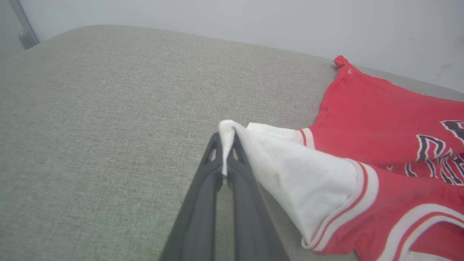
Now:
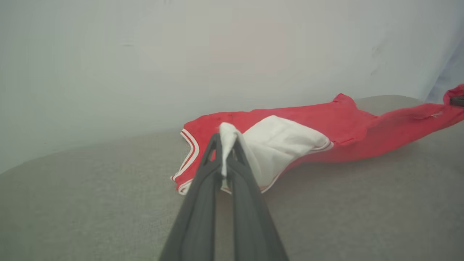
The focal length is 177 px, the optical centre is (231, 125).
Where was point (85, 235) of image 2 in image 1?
[144, 67]
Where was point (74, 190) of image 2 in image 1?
[135, 44]
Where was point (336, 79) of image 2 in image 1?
[392, 51]
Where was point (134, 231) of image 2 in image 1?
[184, 76]
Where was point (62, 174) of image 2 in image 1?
[125, 34]
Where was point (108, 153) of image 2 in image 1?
[165, 33]
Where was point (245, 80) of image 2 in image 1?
[301, 18]
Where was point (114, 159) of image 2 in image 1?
[170, 37]
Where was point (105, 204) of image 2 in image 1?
[161, 57]
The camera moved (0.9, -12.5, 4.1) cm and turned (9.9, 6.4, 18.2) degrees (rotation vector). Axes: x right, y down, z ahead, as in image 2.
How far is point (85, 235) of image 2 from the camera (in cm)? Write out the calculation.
In image 1: (144, 67)
Lens distortion: too large to triangulate
Depth ~ 20.1 cm
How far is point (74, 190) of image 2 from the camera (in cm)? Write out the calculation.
In image 1: (135, 44)
Lens distortion: too large to triangulate
Depth ~ 25.7 cm
